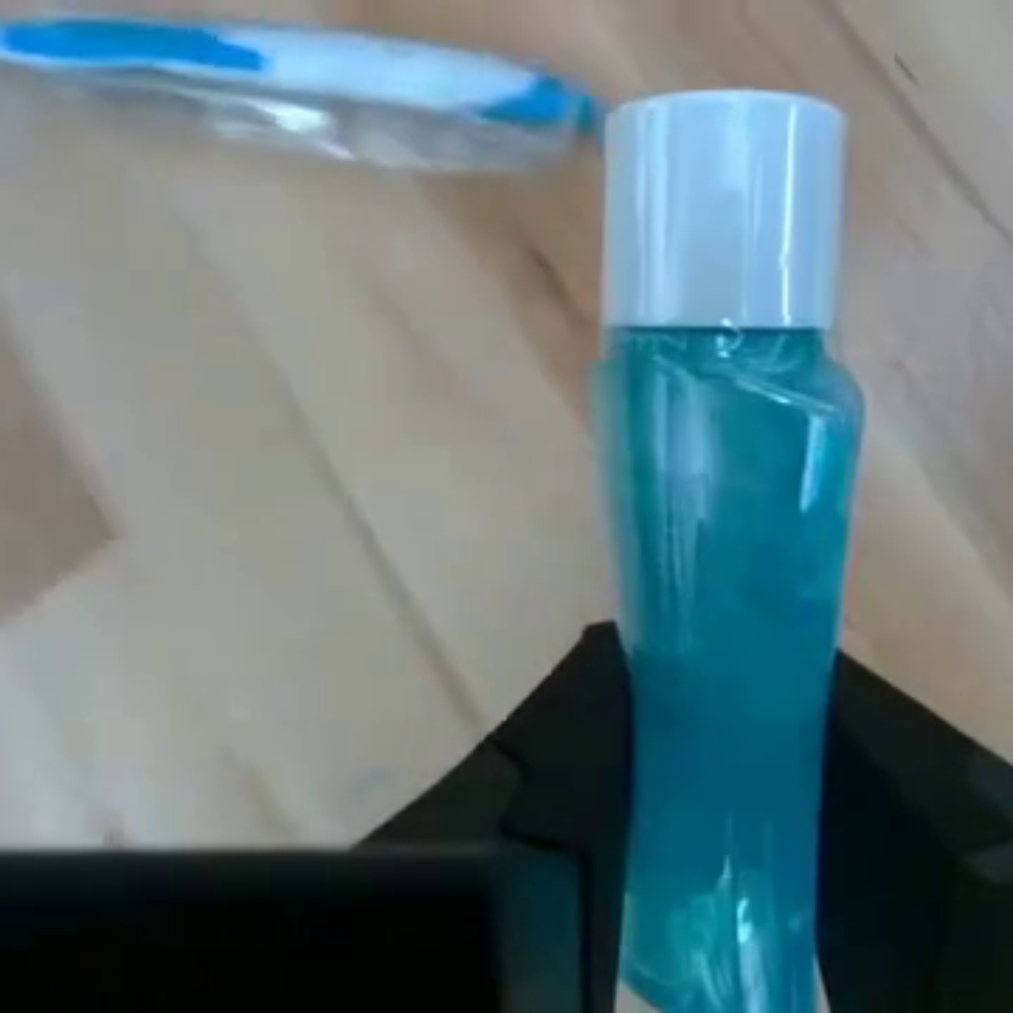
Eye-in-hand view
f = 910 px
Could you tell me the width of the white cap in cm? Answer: 2.0cm
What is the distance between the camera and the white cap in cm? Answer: 7.4cm
